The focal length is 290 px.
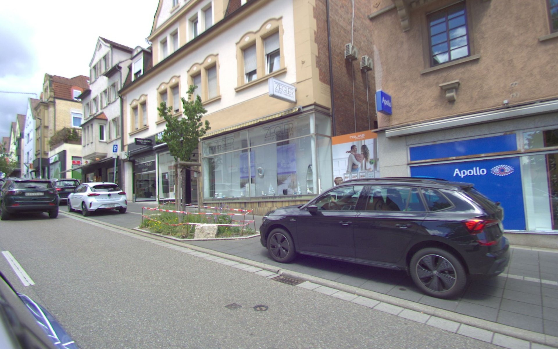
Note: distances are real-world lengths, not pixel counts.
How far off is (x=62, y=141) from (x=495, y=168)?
1543 inches

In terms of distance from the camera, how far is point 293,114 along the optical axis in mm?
11005

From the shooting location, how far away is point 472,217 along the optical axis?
3.52 meters

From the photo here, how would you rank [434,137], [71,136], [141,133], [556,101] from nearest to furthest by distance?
[556,101], [434,137], [141,133], [71,136]

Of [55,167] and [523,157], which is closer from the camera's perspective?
[523,157]

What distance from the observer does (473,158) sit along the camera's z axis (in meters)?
7.10

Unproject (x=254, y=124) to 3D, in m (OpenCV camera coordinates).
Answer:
(-0.86, -2.02, 12.24)

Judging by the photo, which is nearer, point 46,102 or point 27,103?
point 46,102

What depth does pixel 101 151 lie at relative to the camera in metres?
23.3

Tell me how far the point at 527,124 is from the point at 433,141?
6.16 feet

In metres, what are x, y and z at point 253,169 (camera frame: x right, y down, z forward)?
(-0.97, -0.17, 13.23)

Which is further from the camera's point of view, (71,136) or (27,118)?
(27,118)

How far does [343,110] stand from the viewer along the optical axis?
39.2 ft

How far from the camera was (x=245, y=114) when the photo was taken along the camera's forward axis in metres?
12.7

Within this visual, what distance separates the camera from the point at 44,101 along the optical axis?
4009cm

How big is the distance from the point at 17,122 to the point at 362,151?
234 feet

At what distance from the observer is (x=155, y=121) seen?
718 inches

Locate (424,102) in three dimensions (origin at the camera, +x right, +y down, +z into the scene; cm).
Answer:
(407, -188, 785)

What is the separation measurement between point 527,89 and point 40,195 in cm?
1528

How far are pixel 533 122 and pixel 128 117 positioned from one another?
22230 mm

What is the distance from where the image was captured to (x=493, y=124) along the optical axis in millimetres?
6819

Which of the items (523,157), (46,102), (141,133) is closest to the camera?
(523,157)

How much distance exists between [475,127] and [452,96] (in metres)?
0.95
